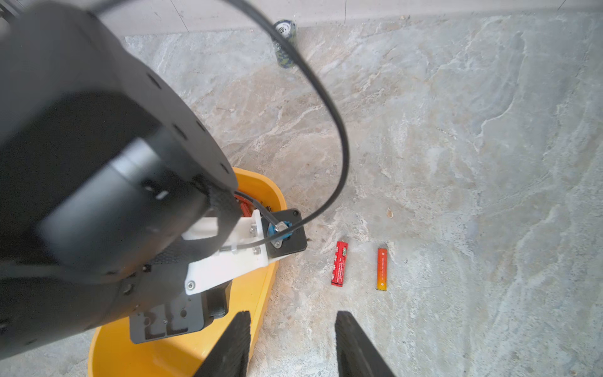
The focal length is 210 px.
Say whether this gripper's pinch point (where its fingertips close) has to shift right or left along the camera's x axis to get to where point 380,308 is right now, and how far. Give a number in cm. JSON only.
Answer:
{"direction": "right", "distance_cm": 9.9}

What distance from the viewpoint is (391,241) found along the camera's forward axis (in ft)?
0.837

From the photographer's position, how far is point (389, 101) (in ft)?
1.011

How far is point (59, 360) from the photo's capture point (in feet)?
0.970

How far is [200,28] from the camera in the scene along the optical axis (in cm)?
44.0

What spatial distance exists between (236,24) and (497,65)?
441mm

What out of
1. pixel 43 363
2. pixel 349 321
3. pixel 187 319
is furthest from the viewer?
pixel 43 363

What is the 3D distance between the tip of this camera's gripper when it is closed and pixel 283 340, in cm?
18.4

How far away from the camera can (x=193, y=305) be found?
173 mm

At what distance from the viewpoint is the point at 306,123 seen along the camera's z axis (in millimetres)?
326

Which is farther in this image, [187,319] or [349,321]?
[187,319]

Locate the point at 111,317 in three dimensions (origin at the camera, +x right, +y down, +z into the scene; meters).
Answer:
(-0.102, 0.062, 0.119)

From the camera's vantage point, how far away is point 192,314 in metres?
0.172

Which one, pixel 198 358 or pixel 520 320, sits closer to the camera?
pixel 520 320

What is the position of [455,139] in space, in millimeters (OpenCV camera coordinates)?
(213, -72, 274)

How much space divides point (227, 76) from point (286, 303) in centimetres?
37.2

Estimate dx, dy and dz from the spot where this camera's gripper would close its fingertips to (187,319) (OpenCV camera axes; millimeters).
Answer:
(-86, 40, 77)

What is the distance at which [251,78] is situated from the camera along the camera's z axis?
375mm

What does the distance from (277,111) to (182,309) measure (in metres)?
0.284

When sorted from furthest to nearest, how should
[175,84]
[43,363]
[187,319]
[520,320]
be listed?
[175,84]
[43,363]
[520,320]
[187,319]

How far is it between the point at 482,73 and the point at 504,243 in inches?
8.60

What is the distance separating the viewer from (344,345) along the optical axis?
7.9 centimetres

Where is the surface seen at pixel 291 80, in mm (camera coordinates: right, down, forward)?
(-1, -186, 355)

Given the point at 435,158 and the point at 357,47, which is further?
the point at 357,47

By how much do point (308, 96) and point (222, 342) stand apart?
337 millimetres

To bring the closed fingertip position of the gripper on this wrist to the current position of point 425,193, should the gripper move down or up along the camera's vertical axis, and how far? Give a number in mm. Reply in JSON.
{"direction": "up", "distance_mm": 58}
